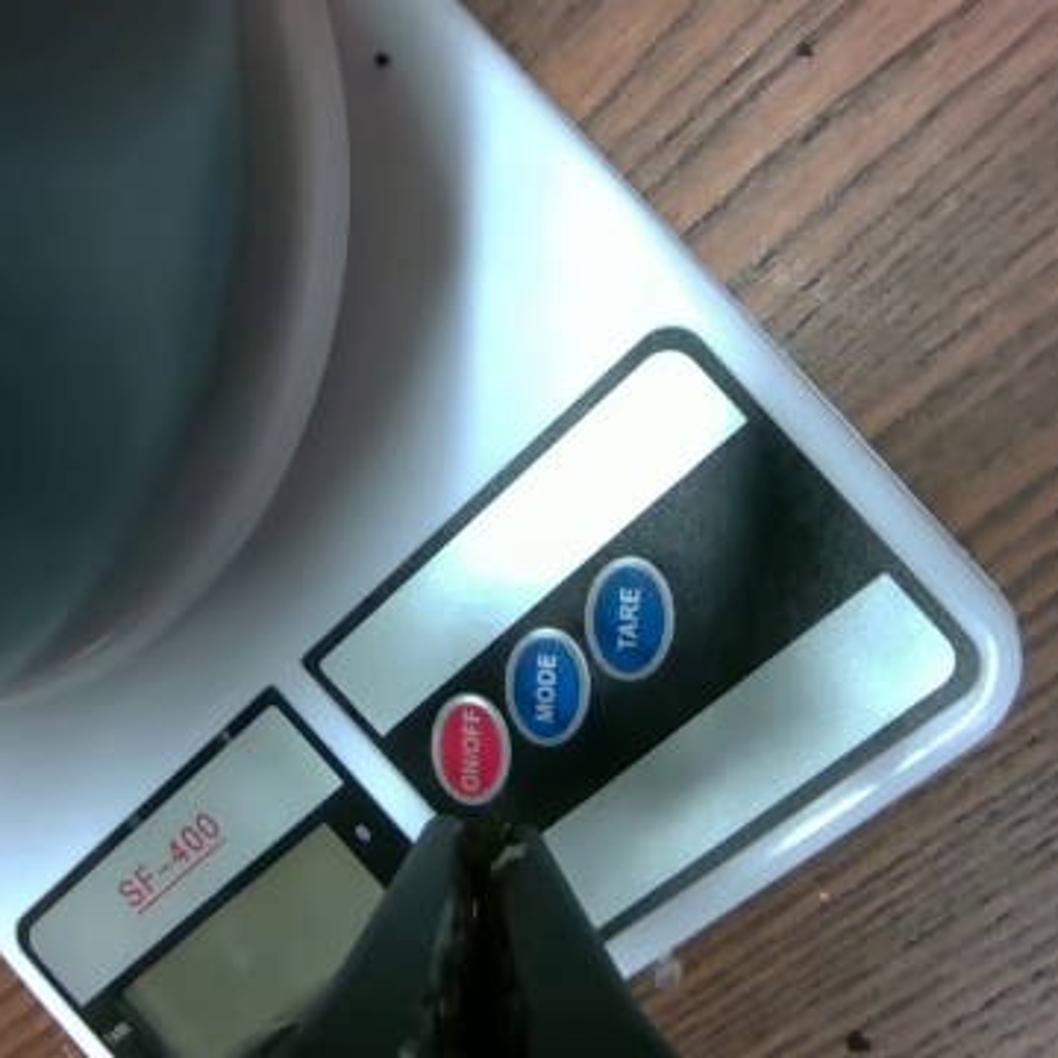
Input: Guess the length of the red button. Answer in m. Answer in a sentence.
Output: The longest side of the red button is approximately 0.015 meters.
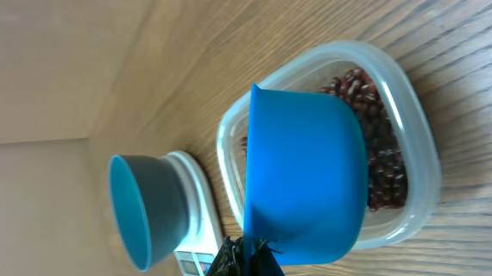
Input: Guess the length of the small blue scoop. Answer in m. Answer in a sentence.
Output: The longest side of the small blue scoop is approximately 0.073 meters.
